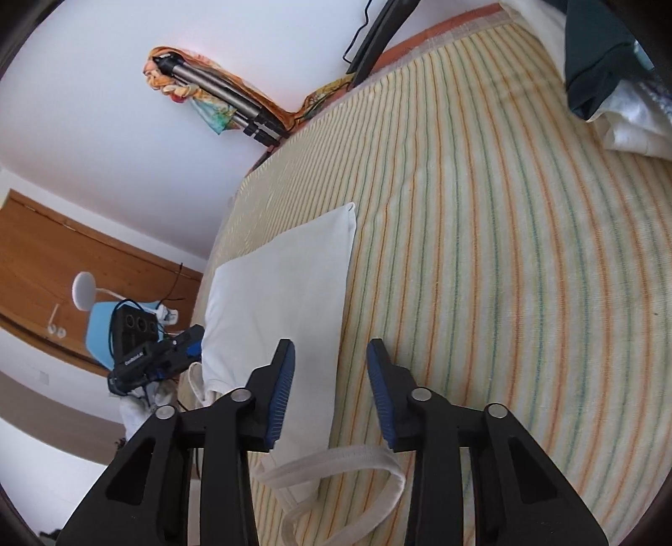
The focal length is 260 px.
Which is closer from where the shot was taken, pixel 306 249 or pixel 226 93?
pixel 306 249

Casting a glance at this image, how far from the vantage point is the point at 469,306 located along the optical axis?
115 mm

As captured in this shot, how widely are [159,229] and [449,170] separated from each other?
1327 millimetres

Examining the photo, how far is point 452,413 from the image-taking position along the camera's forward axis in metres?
0.066

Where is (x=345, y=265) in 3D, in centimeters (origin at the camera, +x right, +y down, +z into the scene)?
(0.9, -0.9, 18.5)

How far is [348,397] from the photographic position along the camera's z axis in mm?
151

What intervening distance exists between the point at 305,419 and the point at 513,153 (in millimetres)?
221

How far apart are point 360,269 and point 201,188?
2.504 ft

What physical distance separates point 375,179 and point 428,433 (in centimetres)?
18.2

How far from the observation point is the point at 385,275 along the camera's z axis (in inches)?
6.35

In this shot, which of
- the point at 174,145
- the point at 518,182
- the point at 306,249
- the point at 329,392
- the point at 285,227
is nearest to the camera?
the point at 518,182

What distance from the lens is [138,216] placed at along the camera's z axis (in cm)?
89.9

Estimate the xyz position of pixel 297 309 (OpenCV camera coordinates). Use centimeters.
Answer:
(-3.0, 2.6, 21.0)

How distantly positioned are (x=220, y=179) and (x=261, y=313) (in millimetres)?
611

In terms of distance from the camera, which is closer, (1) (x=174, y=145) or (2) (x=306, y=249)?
(2) (x=306, y=249)

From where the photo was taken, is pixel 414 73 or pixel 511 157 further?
pixel 414 73

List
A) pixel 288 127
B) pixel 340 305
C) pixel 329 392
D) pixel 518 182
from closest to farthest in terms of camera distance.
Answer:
pixel 518 182 < pixel 329 392 < pixel 340 305 < pixel 288 127

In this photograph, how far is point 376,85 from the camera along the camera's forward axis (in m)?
0.241

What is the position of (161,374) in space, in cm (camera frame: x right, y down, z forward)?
(-18.3, 10.2, 21.2)

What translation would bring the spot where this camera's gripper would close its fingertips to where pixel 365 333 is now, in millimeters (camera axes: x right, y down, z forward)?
(19, -1, 30)

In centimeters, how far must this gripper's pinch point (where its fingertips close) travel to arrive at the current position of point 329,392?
4.6

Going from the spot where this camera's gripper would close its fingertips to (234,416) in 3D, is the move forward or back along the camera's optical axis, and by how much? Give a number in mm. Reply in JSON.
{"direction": "back", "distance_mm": 63}

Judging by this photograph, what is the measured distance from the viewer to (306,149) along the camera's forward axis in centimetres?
32.1

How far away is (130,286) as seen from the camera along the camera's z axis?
3.973 feet

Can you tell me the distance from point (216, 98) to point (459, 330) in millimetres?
489

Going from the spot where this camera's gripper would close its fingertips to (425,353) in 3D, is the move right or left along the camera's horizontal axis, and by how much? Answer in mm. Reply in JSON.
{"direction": "right", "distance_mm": 48}

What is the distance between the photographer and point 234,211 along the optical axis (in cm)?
52.8
